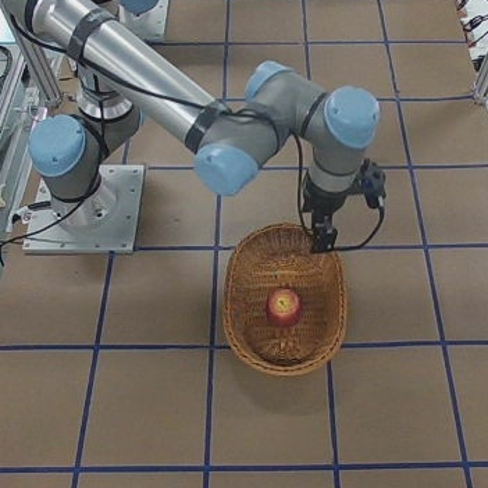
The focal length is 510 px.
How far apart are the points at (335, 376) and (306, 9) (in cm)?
120.6
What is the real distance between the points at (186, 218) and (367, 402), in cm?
58.7
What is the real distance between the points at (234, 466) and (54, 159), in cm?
68.7
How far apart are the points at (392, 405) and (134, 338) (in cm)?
54.3
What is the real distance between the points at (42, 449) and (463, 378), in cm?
82.6
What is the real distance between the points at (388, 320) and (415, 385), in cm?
14.6
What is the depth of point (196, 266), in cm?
115.8
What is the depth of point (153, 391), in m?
1.020
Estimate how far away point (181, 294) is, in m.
1.126
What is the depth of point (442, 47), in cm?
152.8
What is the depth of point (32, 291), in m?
1.128
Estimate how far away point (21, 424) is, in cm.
98.9
